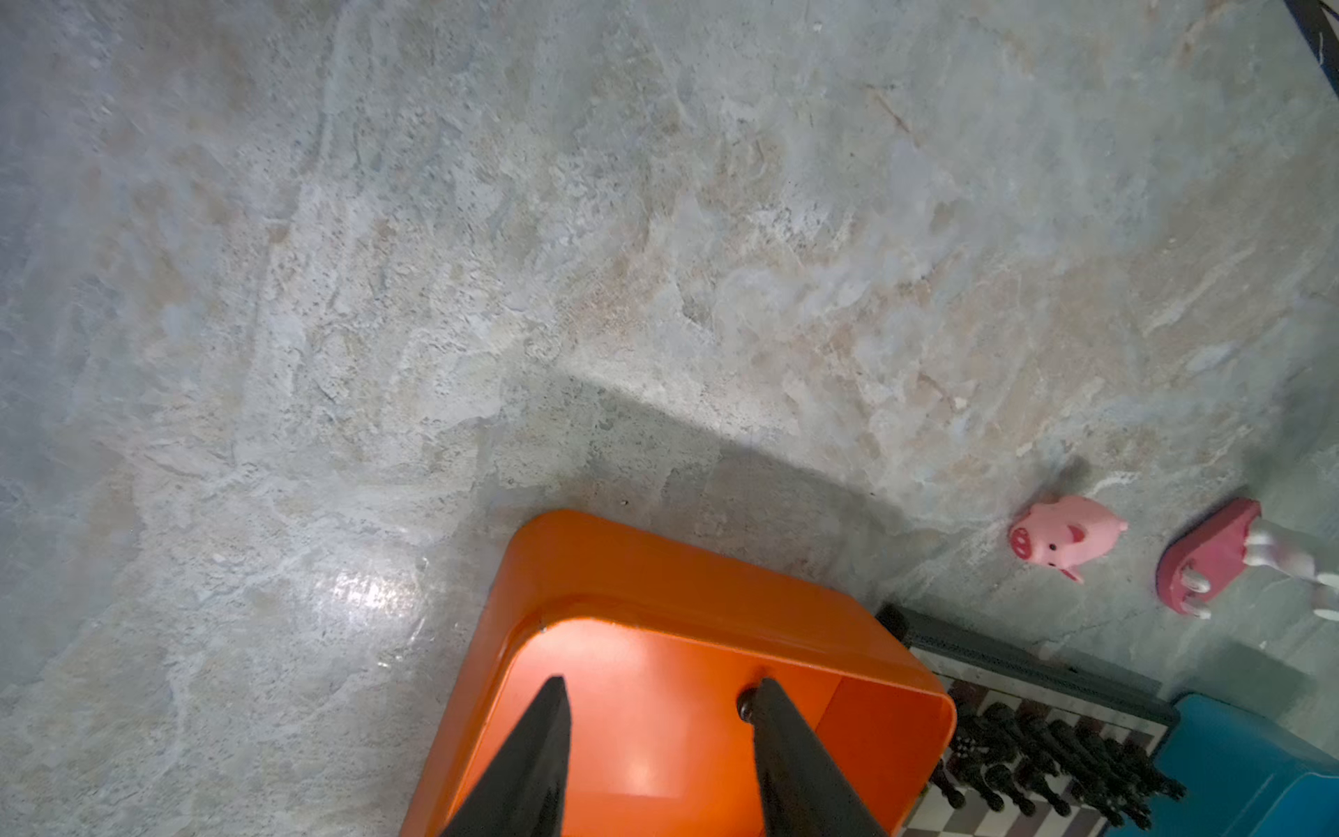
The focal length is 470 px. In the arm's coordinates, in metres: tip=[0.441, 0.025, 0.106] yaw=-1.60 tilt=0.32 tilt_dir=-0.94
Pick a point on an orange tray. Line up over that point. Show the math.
Orange tray: pixel (662, 626)
Going straight down, the gripper lands at: (592, 499)
Error right in the picture ≈ 0.012 m
Error up in the picture ≈ -0.015 m
Picture right, in the arm's axes = (cos(yaw), sin(yaw)) = (cos(-1.60), sin(-1.60)) = (-0.029, -1.000)
Picture up, in the arm's axes = (-sin(yaw), cos(yaw)) = (1.000, -0.029)
Move = error right * picture right + error up * picture up = 0.012 * (-0.029, -1.000) + (-0.015) * (1.000, -0.029) = (-0.015, -0.012) m
Target = tip + move = (0.441, 0.025) + (-0.015, -0.012) = (0.426, 0.013) m
Length of the move = sqrt((-0.015)^2 + (-0.012)^2) = 0.019 m
Lined up before moving (within 0.02 m)? 0.019 < 0.02, so yes
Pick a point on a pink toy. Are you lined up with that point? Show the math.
Pink toy: pixel (1067, 533)
Going straight down, the gripper lands at: (592, 499)
Error right in the picture ≈ 0.232 m
Error up in the picture ≈ -0.034 m
Picture right, in the arm's axes = (cos(yaw), sin(yaw)) = (cos(-1.60), sin(-1.60)) = (-0.029, -1.000)
Picture up, in the arm's axes = (-sin(yaw), cos(yaw)) = (1.000, -0.029)
Move = error right * picture right + error up * picture up = 0.232 * (-0.029, -1.000) + (-0.034) * (1.000, -0.029) = (-0.041, -0.231) m
Target = tip + move = (0.441, 0.025) + (-0.041, -0.231) = (0.400, -0.206) m
Length of the move = sqrt((-0.041)^2 + (-0.231)^2) = 0.235 m
Lined up (within 0.02 m)? 0.235 >= 0.02, so no
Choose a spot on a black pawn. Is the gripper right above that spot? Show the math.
Black pawn: pixel (1006, 786)
Going straight down, the gripper lands at: (592, 499)
Error right in the picture ≈ 0.231 m
Error up in the picture ≈ -0.185 m
Picture right, in the arm's axes = (cos(yaw), sin(yaw)) = (cos(-1.60), sin(-1.60)) = (-0.029, -1.000)
Picture up, in the arm's axes = (-sin(yaw), cos(yaw)) = (1.000, -0.029)
Move = error right * picture right + error up * picture up = 0.231 * (-0.029, -1.000) + (-0.185) * (1.000, -0.029) = (-0.192, -0.226) m
Target = tip + move = (0.441, 0.025) + (-0.192, -0.226) = (0.249, -0.201) m
Length of the move = sqrt((-0.192)^2 + (-0.226)^2) = 0.297 m
Lined up (within 0.02 m)? 0.297 >= 0.02, so no
